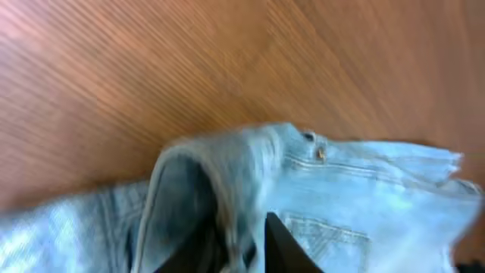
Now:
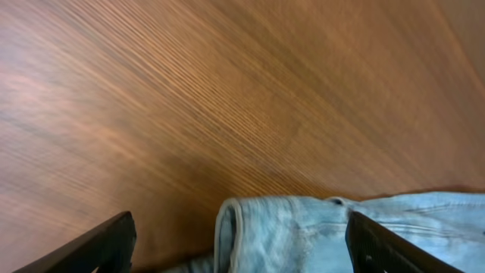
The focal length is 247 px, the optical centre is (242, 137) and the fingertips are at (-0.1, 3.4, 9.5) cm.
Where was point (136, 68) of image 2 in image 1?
out of view
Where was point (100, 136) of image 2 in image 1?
out of view
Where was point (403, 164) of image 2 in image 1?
[378, 110]
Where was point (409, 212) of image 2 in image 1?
[377, 159]
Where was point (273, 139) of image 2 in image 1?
[235, 50]
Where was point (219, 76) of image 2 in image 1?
out of view
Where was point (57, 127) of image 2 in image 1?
out of view
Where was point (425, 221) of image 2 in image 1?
[390, 170]
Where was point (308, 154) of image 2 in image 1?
[279, 79]
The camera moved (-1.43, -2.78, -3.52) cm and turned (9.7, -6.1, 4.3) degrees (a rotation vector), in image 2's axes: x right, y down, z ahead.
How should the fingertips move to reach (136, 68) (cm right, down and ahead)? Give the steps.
In image 1: out of view, so can't triangulate
Estimated depth ≈ 14.6 cm
Right of the camera = (x - centre x) × depth / focal length = (136 - 242) × 14.6 / 247 = -6.3 cm
Down from the camera = (y - centre y) × depth / focal length = (68 - 137) × 14.6 / 247 = -4.1 cm
Offset = (right, down, depth) - fingertips = (-6.3, -4.1, 14.6) - (-0.1, 3.4, 9.5) = (-6.2, -7.5, 5.1) cm
Would the fingertips close on that exact spot? no
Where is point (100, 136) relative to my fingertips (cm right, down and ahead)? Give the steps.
In image 1: out of view, so can't triangulate
Estimated depth ≈ 13.5 cm
Right of the camera = (x - centre x) × depth / focal length = (100 - 242) × 13.5 / 247 = -7.8 cm
Down from the camera = (y - centre y) × depth / focal length = (136 - 137) × 13.5 / 247 = -0.1 cm
Offset = (right, down, depth) - fingertips = (-7.8, -0.1, 13.5) - (-0.1, 3.4, 9.5) = (-7.7, -3.5, 4.0) cm
Would the fingertips close on that exact spot? no
